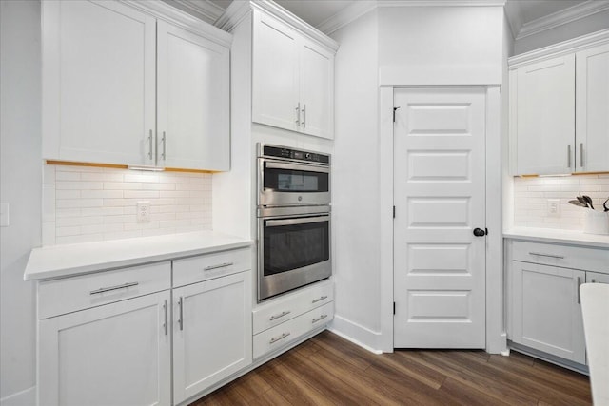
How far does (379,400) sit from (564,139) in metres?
2.41

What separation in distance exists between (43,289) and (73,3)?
1497 millimetres

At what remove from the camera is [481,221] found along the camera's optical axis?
223cm

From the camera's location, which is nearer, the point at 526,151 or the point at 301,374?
the point at 301,374

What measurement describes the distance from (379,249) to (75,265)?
1.92 m

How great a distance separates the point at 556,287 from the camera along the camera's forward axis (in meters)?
2.05

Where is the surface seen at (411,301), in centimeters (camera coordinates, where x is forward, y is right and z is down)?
(228, 87, 80)

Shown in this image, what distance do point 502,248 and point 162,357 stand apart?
251 cm

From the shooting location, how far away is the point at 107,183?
190 centimetres

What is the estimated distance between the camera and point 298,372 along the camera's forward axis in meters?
2.02

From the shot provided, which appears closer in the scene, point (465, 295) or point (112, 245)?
point (112, 245)

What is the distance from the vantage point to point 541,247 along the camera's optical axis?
6.94 ft

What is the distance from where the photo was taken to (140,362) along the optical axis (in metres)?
1.47

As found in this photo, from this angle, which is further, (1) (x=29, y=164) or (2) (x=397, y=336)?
(2) (x=397, y=336)

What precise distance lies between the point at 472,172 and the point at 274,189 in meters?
1.56

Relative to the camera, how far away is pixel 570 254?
2.00 meters

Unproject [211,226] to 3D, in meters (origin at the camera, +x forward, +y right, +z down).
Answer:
(2.43, -0.80, 0.20)

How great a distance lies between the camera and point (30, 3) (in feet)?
5.43

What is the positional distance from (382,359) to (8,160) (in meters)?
2.77

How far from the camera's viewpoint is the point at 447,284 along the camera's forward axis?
225cm

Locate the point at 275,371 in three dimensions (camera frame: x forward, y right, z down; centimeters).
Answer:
(203, -21, 122)
